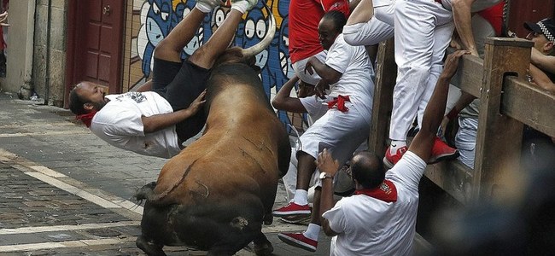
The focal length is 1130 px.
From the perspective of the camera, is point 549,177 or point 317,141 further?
point 317,141

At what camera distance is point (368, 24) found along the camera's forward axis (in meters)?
8.54

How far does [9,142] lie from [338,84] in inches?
214

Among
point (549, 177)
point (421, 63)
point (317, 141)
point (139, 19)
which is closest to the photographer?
point (549, 177)

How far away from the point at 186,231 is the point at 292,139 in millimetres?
5248

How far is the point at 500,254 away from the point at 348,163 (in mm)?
3752

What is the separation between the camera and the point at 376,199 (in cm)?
734

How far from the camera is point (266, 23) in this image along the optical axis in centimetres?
1348

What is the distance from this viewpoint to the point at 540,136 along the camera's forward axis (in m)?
7.22

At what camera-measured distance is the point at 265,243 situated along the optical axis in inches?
354

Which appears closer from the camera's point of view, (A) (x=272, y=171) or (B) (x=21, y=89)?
(A) (x=272, y=171)

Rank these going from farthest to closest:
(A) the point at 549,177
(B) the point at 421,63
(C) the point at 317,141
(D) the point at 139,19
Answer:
1. (D) the point at 139,19
2. (C) the point at 317,141
3. (B) the point at 421,63
4. (A) the point at 549,177

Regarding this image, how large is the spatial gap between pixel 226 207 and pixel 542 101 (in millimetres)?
2386

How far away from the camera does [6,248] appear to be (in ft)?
28.6

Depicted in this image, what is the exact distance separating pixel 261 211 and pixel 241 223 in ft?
0.79

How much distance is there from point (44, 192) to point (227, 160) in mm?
3605

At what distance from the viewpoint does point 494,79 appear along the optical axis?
6.94 m

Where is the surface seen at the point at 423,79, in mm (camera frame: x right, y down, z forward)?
(990, -328, 7703)

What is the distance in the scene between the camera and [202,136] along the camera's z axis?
847cm

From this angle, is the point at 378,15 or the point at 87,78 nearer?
the point at 378,15

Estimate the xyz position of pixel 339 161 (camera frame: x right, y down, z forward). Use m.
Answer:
(0.53, 0.29, 9.62)

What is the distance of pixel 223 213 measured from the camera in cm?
777

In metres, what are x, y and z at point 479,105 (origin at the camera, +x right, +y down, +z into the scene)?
(1.31, -0.15, 7.38)
